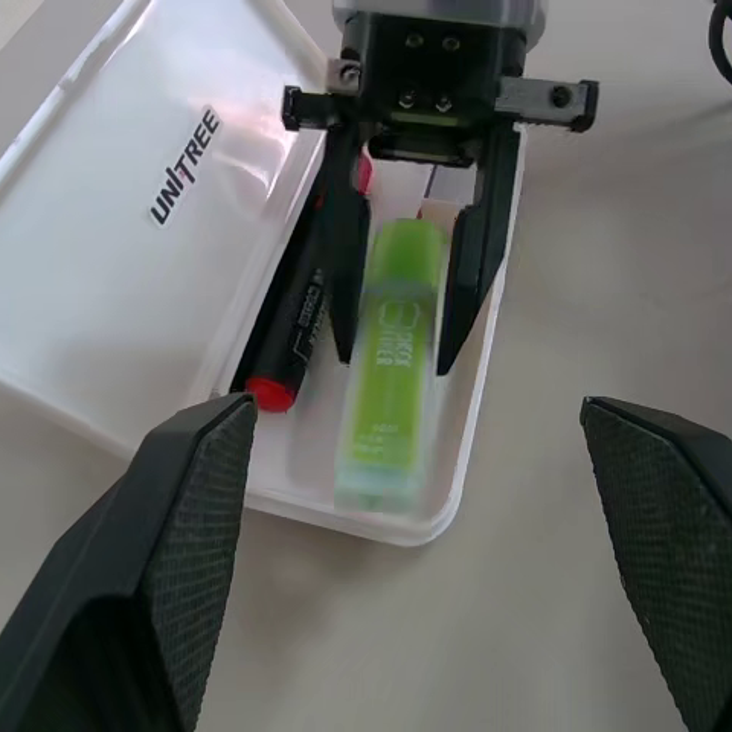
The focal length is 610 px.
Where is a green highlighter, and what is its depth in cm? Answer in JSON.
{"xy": [388, 430], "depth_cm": 17.6}
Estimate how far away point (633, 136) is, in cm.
28.3
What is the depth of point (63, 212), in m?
0.174
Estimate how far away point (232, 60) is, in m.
0.231
